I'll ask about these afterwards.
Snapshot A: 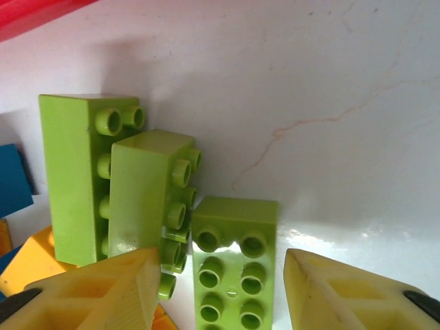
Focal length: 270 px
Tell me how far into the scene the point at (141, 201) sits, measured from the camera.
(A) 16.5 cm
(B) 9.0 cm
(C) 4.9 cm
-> B
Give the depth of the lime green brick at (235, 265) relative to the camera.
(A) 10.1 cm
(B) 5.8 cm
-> A
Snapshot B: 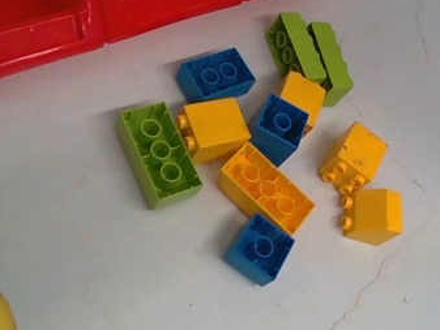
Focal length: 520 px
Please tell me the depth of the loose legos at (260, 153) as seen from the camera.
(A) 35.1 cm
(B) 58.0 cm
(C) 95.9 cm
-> A
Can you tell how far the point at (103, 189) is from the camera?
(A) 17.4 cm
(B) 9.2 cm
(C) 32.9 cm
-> C
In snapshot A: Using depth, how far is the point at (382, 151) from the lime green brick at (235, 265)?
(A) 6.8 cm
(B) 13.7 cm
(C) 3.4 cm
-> A
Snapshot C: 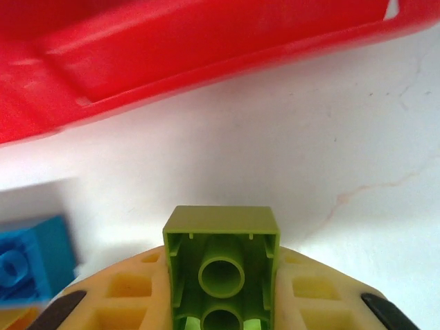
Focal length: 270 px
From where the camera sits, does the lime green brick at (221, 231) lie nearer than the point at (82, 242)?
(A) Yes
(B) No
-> A
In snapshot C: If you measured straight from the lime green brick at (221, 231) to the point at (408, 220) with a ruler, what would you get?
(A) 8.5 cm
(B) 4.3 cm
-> A
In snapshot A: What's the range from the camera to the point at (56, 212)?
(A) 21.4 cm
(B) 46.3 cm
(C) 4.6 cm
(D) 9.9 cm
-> D
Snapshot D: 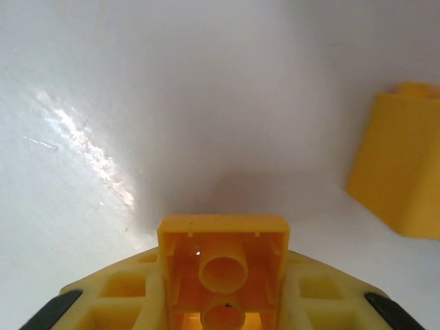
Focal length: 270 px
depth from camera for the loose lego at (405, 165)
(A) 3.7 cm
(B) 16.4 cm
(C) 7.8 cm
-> C
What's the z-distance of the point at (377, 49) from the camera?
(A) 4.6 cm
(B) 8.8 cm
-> B
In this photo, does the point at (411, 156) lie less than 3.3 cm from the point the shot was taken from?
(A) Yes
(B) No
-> B
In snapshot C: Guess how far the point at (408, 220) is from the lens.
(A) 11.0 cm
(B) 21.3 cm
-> A
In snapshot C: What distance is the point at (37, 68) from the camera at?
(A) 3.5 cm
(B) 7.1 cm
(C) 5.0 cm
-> B
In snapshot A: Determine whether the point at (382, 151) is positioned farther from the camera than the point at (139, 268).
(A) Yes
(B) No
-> A
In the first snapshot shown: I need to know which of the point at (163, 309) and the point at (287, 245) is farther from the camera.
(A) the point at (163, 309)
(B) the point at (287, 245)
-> A
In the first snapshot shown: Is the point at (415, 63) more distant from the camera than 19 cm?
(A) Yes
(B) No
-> B
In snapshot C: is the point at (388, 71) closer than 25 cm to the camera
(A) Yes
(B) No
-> A
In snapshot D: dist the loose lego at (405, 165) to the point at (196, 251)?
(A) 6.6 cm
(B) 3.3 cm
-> A
